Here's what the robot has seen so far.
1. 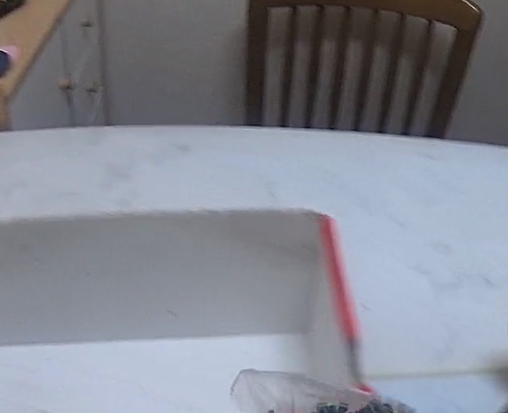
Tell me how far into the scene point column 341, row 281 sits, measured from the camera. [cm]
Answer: 28.7 cm
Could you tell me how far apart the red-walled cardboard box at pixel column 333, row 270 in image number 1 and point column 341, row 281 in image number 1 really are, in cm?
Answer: 1.1 cm
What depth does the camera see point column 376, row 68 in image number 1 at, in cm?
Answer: 114.3 cm
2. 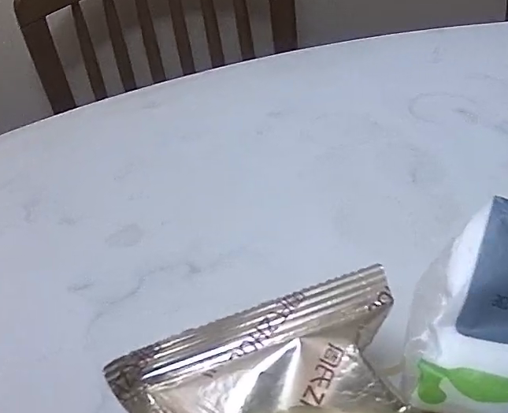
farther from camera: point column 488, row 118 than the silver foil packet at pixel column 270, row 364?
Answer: Yes
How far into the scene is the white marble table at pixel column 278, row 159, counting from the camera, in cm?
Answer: 31.9 cm
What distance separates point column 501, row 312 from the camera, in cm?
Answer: 15.2 cm
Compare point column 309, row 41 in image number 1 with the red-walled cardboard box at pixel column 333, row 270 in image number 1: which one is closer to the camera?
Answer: The red-walled cardboard box at pixel column 333, row 270 in image number 1
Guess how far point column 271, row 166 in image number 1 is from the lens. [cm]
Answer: 54.0 cm
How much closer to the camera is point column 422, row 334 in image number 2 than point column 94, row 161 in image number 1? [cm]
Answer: 37.5 cm
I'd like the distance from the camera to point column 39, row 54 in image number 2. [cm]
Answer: 86.4 cm
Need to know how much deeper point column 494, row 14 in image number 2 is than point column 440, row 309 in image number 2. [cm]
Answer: 103.2 cm
